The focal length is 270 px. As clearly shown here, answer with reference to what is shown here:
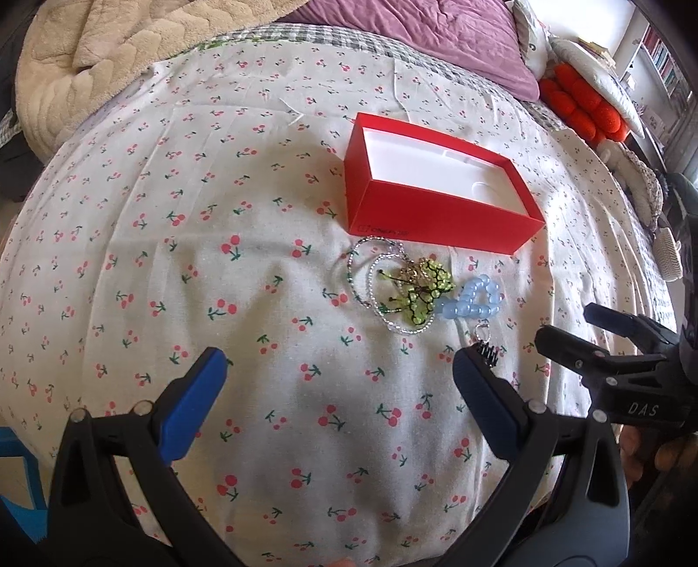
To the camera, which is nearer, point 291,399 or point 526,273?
point 291,399

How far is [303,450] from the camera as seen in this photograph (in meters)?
0.129

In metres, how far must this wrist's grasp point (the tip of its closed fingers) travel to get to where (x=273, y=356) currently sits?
0.044

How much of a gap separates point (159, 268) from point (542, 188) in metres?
0.497

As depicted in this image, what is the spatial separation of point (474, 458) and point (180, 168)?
1.107 feet

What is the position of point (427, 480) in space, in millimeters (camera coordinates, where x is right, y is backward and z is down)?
(59, -131, 135)

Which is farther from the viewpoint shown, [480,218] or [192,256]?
[480,218]

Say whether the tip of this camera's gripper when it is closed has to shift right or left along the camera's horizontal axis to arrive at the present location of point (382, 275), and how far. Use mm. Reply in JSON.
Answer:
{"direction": "right", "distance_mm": 33}

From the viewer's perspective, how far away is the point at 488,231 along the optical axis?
20.2 cm

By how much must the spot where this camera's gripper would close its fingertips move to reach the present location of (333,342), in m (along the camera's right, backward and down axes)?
(-0.002, -0.032, 0.007)

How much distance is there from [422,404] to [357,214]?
5.46 inches

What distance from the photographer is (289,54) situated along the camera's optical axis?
29.9 cm

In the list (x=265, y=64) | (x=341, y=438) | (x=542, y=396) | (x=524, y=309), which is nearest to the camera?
(x=341, y=438)

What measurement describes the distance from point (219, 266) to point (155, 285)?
4.9 cm

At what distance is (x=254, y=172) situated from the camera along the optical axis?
0.208m

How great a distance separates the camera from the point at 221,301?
15.8cm

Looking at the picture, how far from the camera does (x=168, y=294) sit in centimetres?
15.2

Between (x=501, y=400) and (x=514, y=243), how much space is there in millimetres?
206

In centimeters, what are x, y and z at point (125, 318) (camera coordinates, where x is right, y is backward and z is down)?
(-14.6, -14.1, 3.0)

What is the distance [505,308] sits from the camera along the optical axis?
0.211 meters

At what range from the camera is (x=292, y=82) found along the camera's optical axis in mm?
281

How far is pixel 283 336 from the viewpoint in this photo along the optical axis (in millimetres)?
157

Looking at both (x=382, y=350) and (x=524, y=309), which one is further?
(x=524, y=309)

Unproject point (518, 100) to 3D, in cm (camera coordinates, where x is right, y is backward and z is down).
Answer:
(55.7, -55.3, -53.6)

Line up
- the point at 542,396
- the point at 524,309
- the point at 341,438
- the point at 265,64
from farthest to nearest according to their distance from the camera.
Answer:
the point at 265,64 → the point at 524,309 → the point at 542,396 → the point at 341,438

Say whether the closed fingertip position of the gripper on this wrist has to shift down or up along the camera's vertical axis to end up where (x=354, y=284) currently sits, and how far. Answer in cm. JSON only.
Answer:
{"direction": "up", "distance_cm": 2.8}

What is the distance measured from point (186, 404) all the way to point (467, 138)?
40.8 cm
